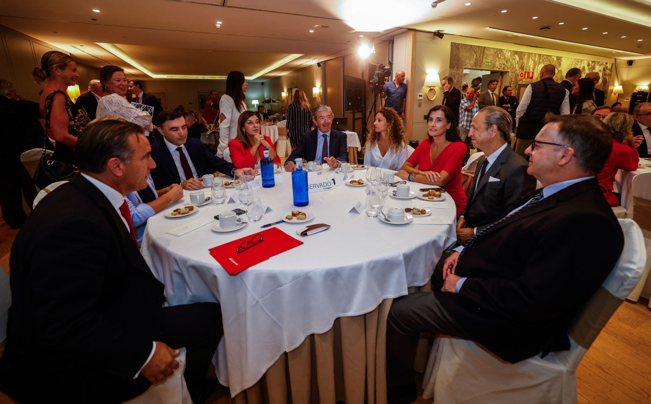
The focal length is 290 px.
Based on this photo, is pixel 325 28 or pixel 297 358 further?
pixel 325 28

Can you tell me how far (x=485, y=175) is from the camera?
194 centimetres

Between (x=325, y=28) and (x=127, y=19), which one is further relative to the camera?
(x=325, y=28)

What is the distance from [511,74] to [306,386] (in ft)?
36.3

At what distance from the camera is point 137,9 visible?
16.9ft

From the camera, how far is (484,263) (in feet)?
4.24

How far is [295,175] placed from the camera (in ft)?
5.69

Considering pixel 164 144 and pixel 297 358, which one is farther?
pixel 164 144

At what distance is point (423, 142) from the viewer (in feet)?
9.49

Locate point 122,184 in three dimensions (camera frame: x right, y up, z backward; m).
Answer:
(-0.85, 0.07, -1.22)

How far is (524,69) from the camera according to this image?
942cm

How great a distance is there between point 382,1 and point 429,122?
12.5ft

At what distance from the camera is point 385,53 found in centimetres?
823

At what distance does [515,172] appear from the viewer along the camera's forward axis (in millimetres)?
1788

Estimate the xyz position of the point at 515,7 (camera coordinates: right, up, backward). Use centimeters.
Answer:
(357, 365, -547)

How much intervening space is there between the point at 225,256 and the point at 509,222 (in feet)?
4.05

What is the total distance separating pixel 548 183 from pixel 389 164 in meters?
2.07

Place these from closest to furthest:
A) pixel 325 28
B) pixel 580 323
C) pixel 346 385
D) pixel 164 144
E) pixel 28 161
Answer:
pixel 580 323, pixel 346 385, pixel 164 144, pixel 28 161, pixel 325 28

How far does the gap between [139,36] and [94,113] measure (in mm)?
5723

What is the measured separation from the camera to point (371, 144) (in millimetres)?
3418

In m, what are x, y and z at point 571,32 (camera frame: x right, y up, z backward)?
(6.21, 4.27, -7.36)

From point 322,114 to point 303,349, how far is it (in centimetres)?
278

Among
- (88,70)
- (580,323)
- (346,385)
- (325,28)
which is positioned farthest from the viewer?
(88,70)
